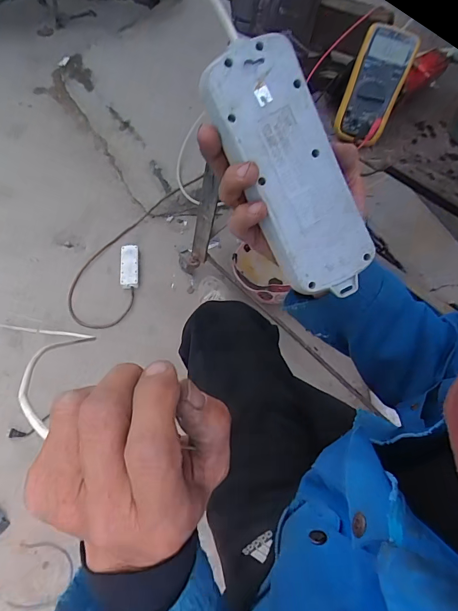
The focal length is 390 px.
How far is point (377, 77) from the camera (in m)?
0.679
